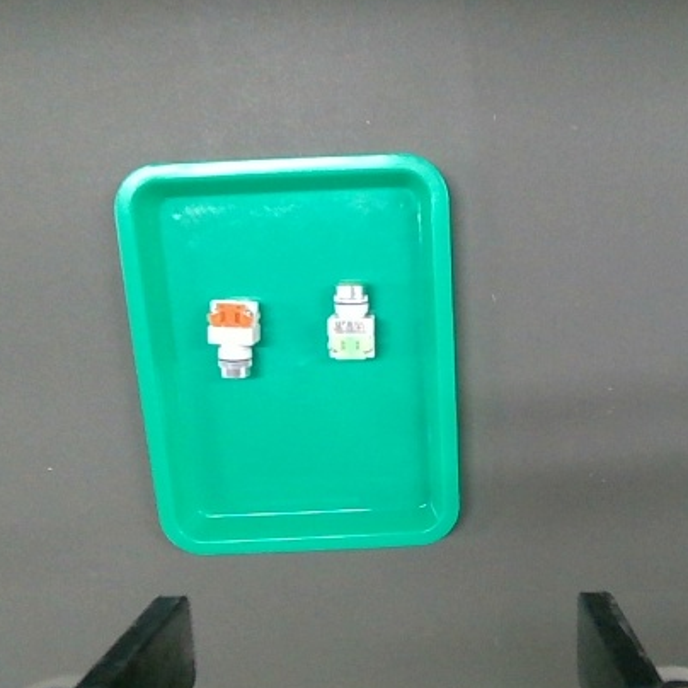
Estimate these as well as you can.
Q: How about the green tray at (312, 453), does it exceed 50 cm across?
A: No
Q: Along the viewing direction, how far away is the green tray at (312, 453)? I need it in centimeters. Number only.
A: 59.7
